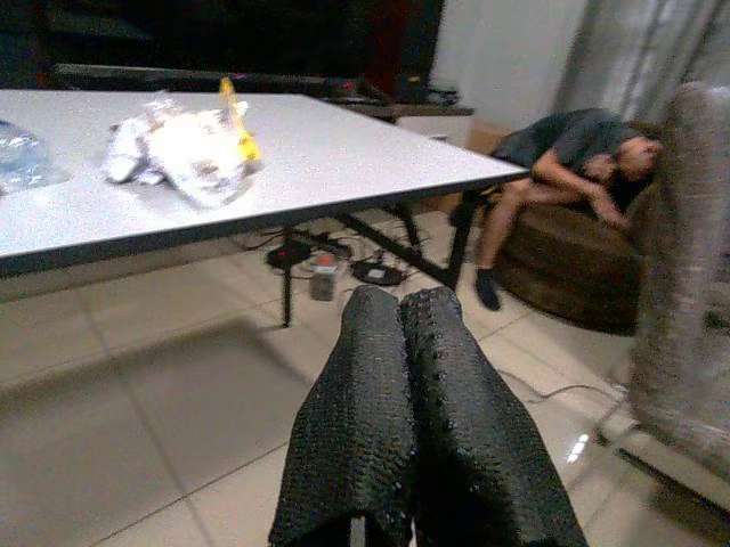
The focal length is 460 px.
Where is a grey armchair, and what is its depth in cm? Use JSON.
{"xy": [684, 285], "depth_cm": 72.6}
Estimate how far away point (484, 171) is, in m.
0.76
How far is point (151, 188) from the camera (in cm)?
49.5
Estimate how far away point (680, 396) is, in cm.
75.6
